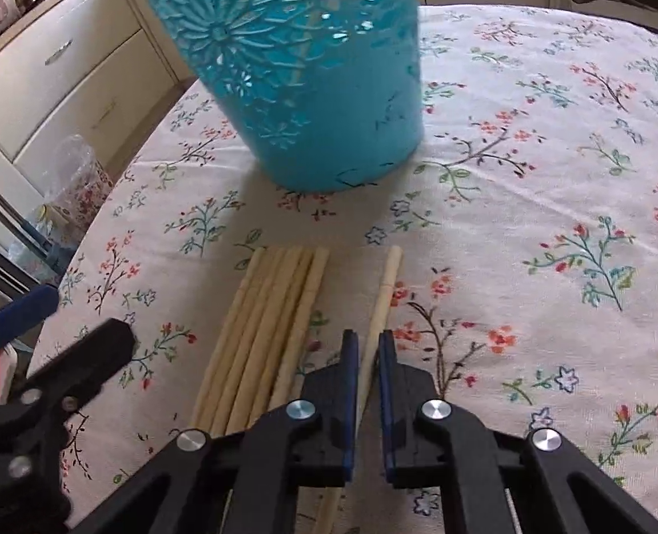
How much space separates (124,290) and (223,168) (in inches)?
4.00

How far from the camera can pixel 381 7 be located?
10.3cm

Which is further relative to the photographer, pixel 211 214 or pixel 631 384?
pixel 211 214

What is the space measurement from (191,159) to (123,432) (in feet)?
0.62

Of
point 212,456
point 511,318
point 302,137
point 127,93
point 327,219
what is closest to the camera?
point 212,456

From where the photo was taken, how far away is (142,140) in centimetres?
126.3

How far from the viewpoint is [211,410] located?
0.438ft

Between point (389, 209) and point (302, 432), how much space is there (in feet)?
0.38

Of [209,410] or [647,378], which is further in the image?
[209,410]

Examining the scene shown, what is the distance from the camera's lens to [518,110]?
0.572 feet

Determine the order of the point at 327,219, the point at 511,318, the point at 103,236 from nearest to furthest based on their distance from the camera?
the point at 511,318, the point at 327,219, the point at 103,236

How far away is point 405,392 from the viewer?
0.285 feet

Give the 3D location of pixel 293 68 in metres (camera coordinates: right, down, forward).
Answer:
(-0.015, -0.072, 0.115)

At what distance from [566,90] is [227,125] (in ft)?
0.81

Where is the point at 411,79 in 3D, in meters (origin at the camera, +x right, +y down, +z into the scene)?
(0.036, -0.087, 0.143)

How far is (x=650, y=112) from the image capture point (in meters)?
0.14

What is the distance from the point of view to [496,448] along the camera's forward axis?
6.3 centimetres

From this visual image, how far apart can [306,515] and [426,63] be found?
28.2 centimetres

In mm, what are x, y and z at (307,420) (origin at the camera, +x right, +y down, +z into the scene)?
(-6, 36, 77)

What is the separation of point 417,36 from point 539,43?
0.17 meters

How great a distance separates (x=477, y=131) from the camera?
0.571 ft

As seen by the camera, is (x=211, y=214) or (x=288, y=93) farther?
(x=211, y=214)

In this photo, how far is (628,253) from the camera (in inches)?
4.39
